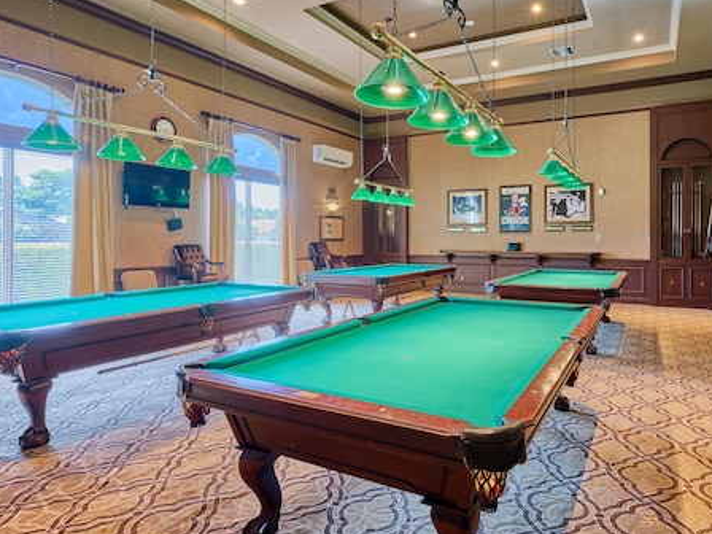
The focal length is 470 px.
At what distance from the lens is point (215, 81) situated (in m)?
7.51

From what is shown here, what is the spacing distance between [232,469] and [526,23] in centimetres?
677

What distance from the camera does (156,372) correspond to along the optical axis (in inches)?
190

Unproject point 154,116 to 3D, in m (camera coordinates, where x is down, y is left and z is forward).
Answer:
(-2.11, 2.76, 6.78)

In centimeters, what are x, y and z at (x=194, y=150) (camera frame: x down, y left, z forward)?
(-179, 240, 732)

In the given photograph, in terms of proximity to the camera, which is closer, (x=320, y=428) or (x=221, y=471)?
(x=320, y=428)

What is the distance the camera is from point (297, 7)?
5913 millimetres

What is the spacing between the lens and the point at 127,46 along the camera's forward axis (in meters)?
6.34

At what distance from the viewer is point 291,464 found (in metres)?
2.88

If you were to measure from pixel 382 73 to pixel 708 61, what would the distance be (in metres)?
7.33

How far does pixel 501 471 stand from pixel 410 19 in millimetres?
6779

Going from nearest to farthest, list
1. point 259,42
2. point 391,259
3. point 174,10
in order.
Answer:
point 174,10 → point 259,42 → point 391,259

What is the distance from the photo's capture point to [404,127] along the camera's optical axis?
34.1ft

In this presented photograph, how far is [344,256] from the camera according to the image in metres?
9.98

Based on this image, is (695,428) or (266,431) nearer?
(266,431)

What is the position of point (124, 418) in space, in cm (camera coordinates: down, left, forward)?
(106, 162, 364)

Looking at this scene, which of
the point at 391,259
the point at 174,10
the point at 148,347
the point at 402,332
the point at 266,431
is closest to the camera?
the point at 266,431

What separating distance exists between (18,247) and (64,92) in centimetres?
188

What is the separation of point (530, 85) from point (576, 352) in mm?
7795

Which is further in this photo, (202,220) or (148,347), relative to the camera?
(202,220)

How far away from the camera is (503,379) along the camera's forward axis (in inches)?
71.2

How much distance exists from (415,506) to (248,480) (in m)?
0.84

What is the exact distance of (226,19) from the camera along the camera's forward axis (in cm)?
657
